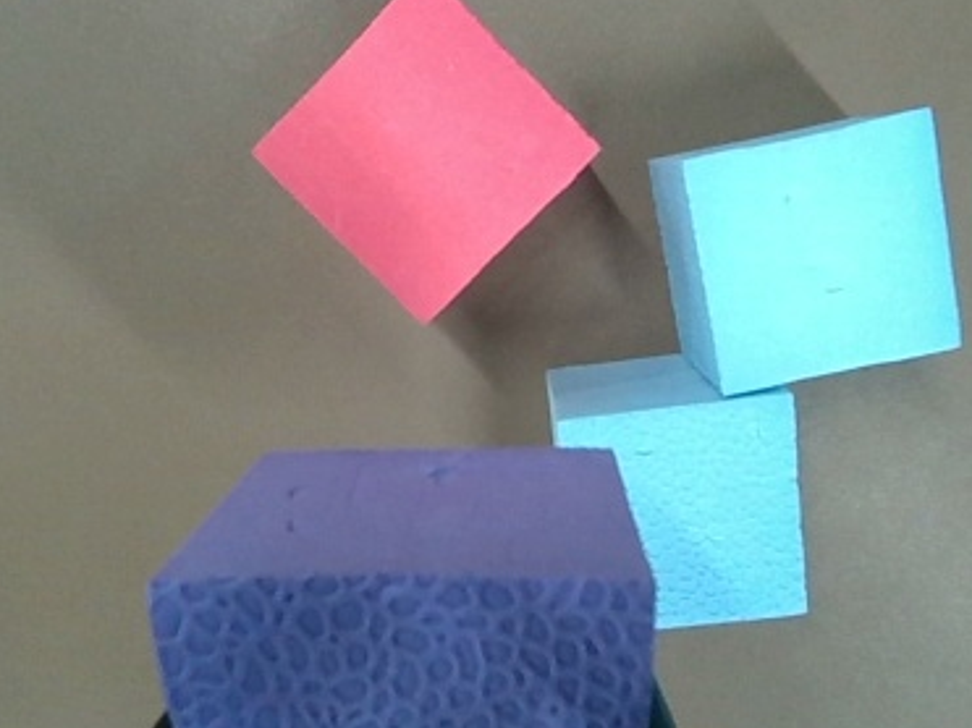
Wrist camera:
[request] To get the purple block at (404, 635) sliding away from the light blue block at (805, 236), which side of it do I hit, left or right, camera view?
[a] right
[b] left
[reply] [a] right
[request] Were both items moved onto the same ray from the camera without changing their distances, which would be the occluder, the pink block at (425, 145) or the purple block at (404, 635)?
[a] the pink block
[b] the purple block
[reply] [b] the purple block
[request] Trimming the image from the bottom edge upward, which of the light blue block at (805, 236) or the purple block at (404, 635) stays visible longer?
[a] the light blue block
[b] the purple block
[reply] [a] the light blue block
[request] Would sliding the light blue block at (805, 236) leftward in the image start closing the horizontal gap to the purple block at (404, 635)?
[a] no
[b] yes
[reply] [b] yes
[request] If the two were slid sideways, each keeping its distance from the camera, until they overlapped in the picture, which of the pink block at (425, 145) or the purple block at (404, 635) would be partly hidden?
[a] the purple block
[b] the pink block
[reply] [b] the pink block
